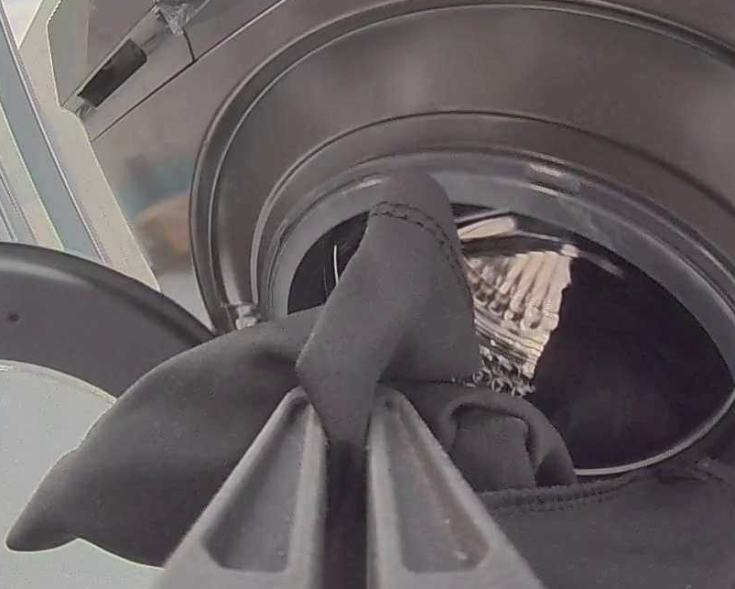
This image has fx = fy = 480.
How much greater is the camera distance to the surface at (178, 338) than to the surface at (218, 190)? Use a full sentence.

The surface at (178, 338) is more remote from the camera than the surface at (218, 190) by 5.2 cm.

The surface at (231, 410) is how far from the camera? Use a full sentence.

The surface at (231, 410) sits 9.8 cm from the camera.

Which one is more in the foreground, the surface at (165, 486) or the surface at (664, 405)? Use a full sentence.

Checking the surface at (165, 486) against the surface at (664, 405), the one with less depth is the surface at (165, 486).

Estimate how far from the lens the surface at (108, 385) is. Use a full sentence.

The depth of the surface at (108, 385) is 33.8 cm.

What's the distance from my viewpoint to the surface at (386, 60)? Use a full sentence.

The surface at (386, 60) appears at a camera distance of 18.5 cm.

